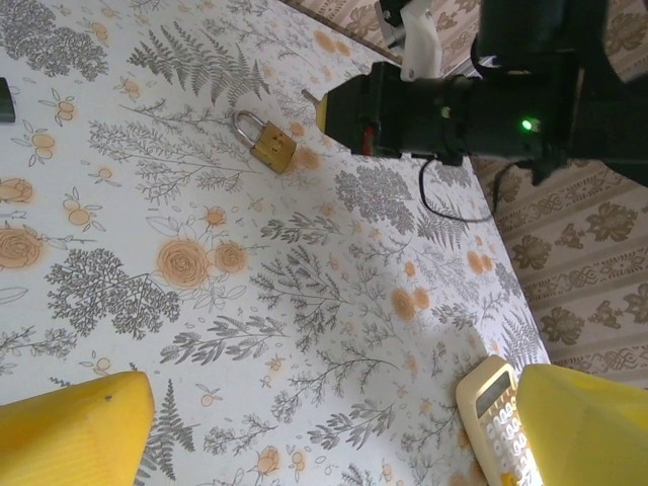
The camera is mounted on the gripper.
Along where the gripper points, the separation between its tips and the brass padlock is 340 millimetres.
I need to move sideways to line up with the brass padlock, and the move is 56 millimetres to the left.
